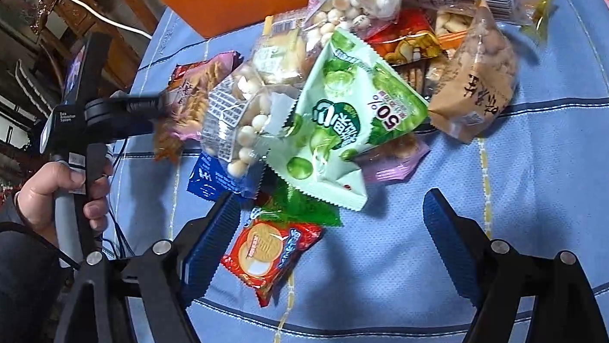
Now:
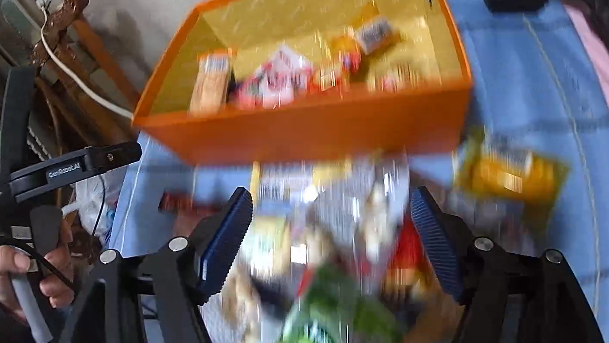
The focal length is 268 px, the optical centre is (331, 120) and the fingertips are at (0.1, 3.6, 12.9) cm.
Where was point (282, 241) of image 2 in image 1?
[296, 45]
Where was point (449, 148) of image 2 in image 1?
out of view
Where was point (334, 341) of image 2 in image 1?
[353, 112]
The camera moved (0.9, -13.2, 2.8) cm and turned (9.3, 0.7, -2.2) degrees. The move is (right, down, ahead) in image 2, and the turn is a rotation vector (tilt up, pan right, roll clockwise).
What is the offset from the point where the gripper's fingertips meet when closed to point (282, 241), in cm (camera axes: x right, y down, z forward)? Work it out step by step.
Same point in image 1: (296, 45)
Lens distortion: too large to triangulate
Depth: about 20.7 cm
Right of the camera: about -4.1 cm
Down from the camera: about 10.1 cm
Offset = (right, down, depth) - fingertips = (-4.1, 10.1, 20.7) - (0.1, 3.6, 12.9) = (-4.2, 6.5, 7.8) cm
If I closed now, would that point be between the fingertips? no
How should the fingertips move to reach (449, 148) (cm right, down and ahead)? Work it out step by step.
Same point in image 1: out of view, so can't triangulate
Depth: about 22.4 cm
Right of the camera: about 10.6 cm
Down from the camera: about 2.5 cm
Offset = (right, down, depth) - fingertips = (10.6, 2.5, 22.4) - (0.1, 3.6, 12.9) = (10.5, -1.1, 9.5) cm
If I closed now, would that point be between the fingertips? no
